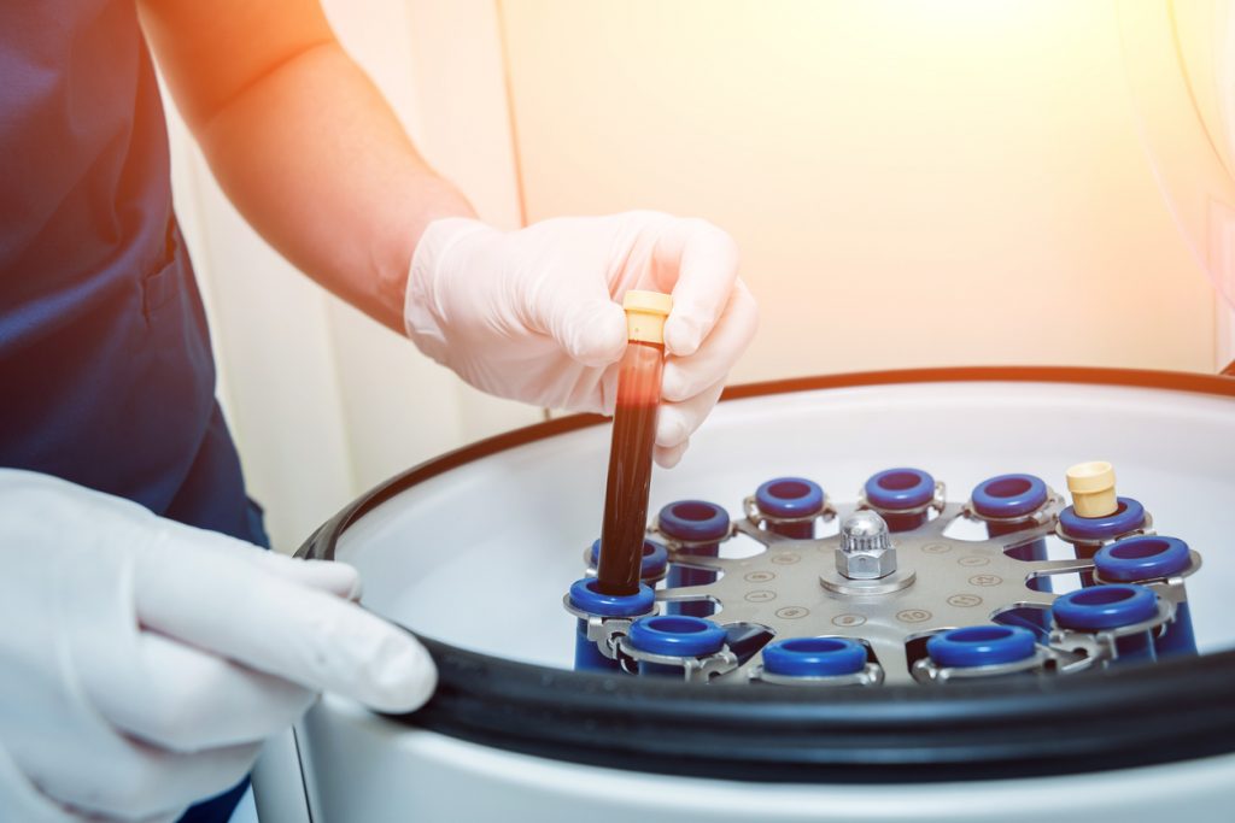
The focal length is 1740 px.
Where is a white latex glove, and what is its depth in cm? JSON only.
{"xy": [574, 310], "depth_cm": 62.6}
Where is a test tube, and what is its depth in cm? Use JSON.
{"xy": [633, 442], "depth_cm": 58.7}
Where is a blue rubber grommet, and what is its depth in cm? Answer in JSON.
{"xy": [814, 657], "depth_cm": 49.5}
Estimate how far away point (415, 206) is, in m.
0.740
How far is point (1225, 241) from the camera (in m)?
0.676
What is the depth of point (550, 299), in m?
0.640
